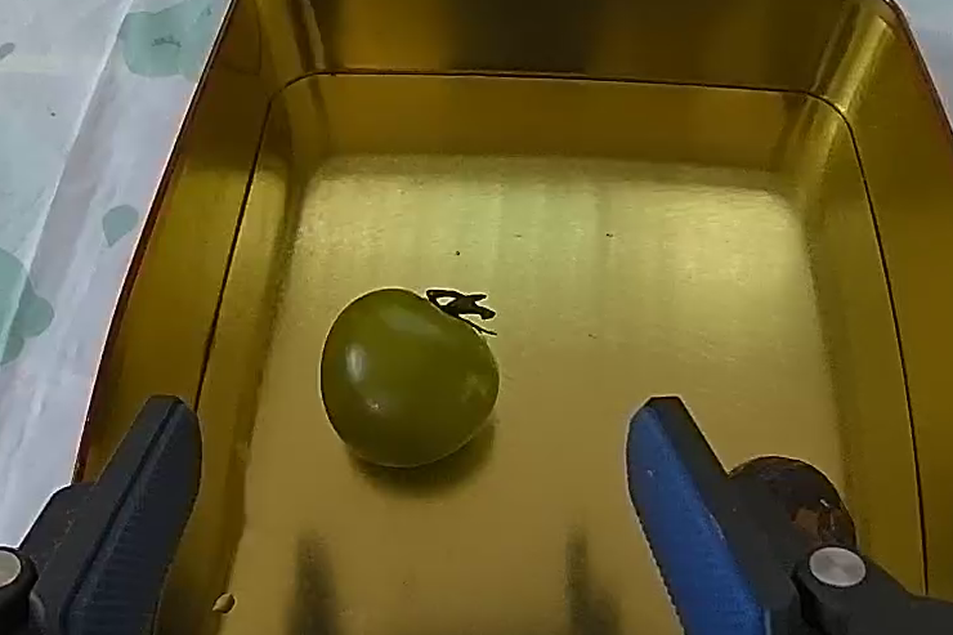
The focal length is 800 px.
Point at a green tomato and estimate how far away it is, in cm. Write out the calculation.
Pixel: (407, 384)
Edges: (327, 339), (479, 428)
Apparent span = √((479 − 327)² + (428 − 339)²) = 176 px
Real span ≈ 3.6 cm
Depth = focal length × real span ÷ apparent span = 800 × 3.6 ÷ 176 = 16.4 cm
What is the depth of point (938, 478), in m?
0.15
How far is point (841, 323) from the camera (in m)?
0.18
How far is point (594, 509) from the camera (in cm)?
16.3
